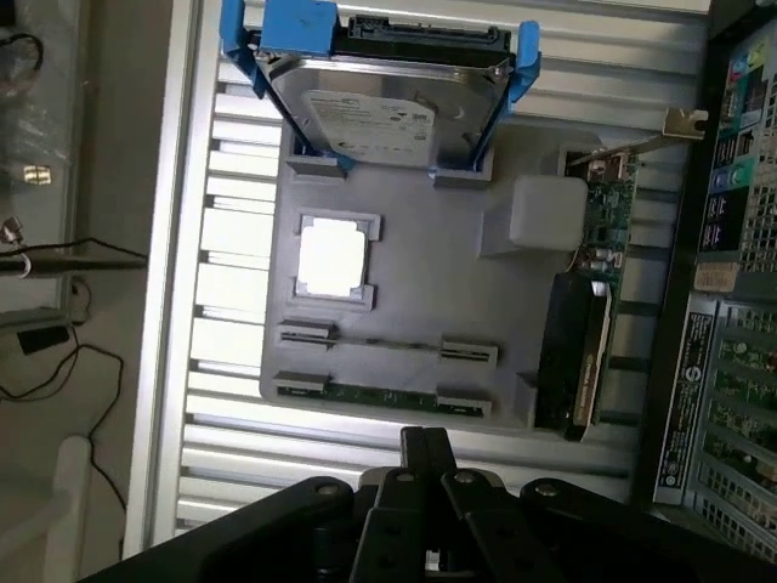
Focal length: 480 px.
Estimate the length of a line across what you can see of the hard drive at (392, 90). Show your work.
Real size ~ 10.9 cm
Edges: (250, 77), (514, 102)
Apparent size = sqrt((514 - 250)**2 + (102 - 77)**2) = 265 px
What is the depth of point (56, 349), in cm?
129.8
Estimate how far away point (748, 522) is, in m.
0.262
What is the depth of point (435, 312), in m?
0.329
